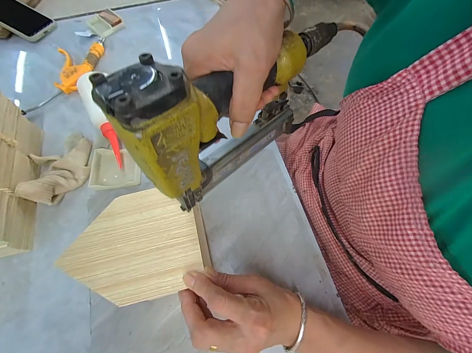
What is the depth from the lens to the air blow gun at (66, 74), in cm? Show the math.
Opposite edges: (21, 113), (104, 39)
Actual span across the line of sight: about 23.2 cm
Span in pixels = sqrt((104 - 21)^2 + (113 - 39)^2) = 111 px
Focal length: about 230 px
Distance = focal length * actual span / span in pixels = 230 * 23.2 / 111 = 48.1 cm
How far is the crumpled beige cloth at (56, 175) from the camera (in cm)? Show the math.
Opposite edges: (14, 191), (90, 156)
Actual span across the line of sight: about 13.2 cm
Span in pixels = sqrt((90 - 14)^2 + (191 - 156)^2) = 84 px
Distance = focal length * actual span / span in pixels = 230 * 13.2 / 84 = 36.1 cm
